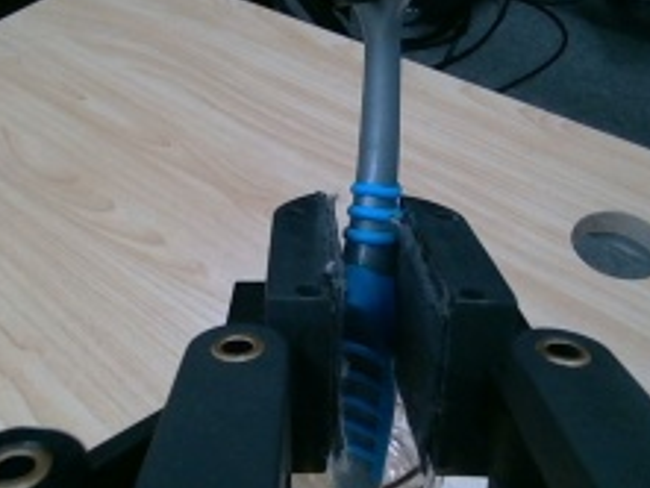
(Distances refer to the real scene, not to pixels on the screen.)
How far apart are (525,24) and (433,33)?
0.252 m

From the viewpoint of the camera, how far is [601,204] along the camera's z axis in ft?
1.217

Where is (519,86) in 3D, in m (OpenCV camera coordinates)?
(0.467, -0.380, 1.541)

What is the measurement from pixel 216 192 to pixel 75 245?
91mm

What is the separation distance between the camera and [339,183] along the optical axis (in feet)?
1.315

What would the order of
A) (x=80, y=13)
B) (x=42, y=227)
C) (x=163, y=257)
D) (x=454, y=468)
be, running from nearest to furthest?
(x=454, y=468), (x=163, y=257), (x=42, y=227), (x=80, y=13)

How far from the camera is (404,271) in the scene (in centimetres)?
9.4

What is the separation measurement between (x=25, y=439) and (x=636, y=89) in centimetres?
166.6

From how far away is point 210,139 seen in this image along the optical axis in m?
0.440

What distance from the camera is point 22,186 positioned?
16.57 inches

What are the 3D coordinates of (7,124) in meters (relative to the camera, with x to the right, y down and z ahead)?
(-0.238, -0.089, 0.471)

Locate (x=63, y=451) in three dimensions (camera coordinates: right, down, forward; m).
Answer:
(-0.025, 0.020, 0.060)

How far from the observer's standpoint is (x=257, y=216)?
15.22 inches

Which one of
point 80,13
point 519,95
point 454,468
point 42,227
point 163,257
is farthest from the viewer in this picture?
point 519,95

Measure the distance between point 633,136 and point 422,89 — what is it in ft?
3.644

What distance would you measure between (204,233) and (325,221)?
28.9 centimetres

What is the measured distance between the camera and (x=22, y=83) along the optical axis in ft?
1.670

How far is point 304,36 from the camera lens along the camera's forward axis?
52.0cm

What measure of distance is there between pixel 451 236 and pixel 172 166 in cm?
35.5

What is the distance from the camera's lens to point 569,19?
5.667ft

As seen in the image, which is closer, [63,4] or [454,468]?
[454,468]

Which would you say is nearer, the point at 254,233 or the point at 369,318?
the point at 369,318

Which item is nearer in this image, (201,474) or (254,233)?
(201,474)
